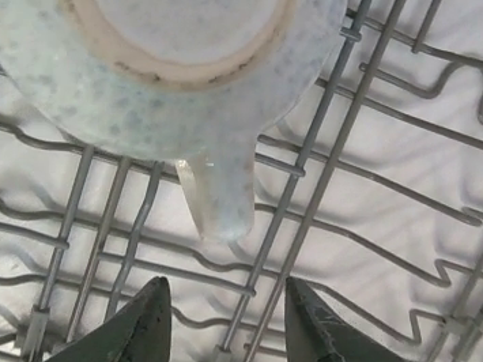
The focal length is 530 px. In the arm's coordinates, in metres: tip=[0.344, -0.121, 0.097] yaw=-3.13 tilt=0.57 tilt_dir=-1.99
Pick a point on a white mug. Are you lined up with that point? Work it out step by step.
White mug: at (155, 22)
Where the gripper would land: (177, 203)
Gap right in the image ≈ -0.016 m
Gap up in the image ≈ 0.071 m
Image right, in the arm's axes = (cos(yaw), sin(yaw)) = (cos(-3.13), sin(-3.13)) = (-1.000, -0.012)
Image up, in the arm's axes = (-sin(yaw), cos(yaw)) = (0.012, -1.000)
Move = gap right × image right + gap up × image up = -0.016 × (-1.000, -0.012) + 0.071 × (0.012, -1.000) = (0.017, -0.071) m
New position = tip + move = (0.344, -0.121) + (0.017, -0.071) = (0.361, -0.192) m
Length of the move = √(0.017² + (-0.071)²) = 0.073 m
Lined up (within 0.02 m)? 0.073 ≥ 0.02, so no
